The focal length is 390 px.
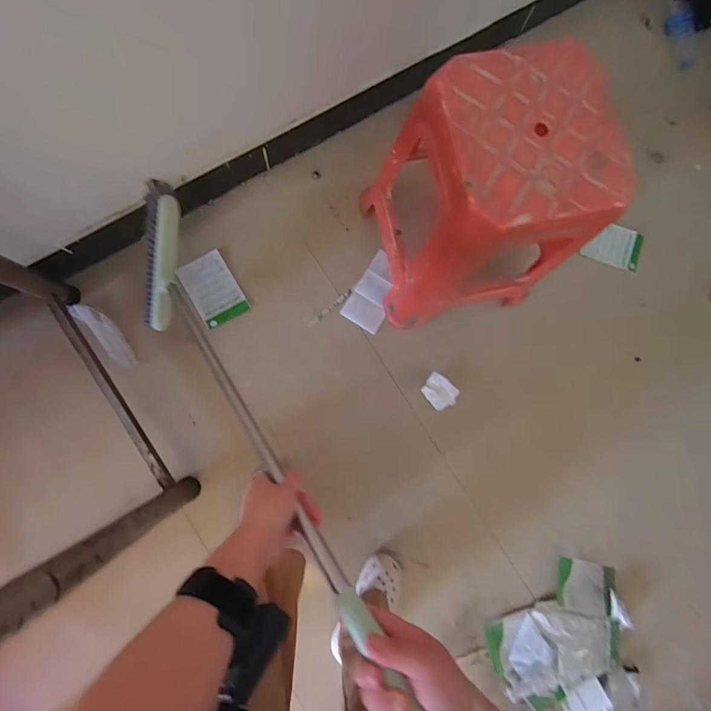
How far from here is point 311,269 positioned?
3.287 ft

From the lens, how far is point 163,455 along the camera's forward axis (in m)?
0.920

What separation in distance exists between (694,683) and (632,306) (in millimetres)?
919

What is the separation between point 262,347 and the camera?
3.137 ft

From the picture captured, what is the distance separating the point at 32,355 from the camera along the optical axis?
34.11 inches

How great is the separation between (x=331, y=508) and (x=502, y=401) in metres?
0.540

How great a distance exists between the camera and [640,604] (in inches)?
36.83

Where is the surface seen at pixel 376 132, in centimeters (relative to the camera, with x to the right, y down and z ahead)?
(5.6, -57.9, 100.0)

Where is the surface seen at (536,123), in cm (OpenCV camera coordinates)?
(27.9, -35.8, 59.5)

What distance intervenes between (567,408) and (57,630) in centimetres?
136.1

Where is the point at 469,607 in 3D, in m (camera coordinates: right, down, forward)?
(0.276, 0.610, 0.935)

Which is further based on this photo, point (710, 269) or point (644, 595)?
point (710, 269)

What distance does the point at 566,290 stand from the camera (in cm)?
104.7

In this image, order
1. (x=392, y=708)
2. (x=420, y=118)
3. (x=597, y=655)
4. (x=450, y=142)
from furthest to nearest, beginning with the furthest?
(x=597, y=655), (x=420, y=118), (x=450, y=142), (x=392, y=708)

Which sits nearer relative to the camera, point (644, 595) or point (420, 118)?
point (420, 118)

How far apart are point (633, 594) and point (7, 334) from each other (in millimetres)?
1572

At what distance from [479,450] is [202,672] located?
0.870 meters

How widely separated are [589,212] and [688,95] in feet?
3.365

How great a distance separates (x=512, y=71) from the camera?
0.595 meters

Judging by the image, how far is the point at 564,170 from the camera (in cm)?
58.5

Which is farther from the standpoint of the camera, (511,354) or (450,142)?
(511,354)

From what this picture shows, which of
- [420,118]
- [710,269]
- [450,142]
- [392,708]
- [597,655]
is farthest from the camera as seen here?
[710,269]

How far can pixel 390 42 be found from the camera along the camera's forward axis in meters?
1.263
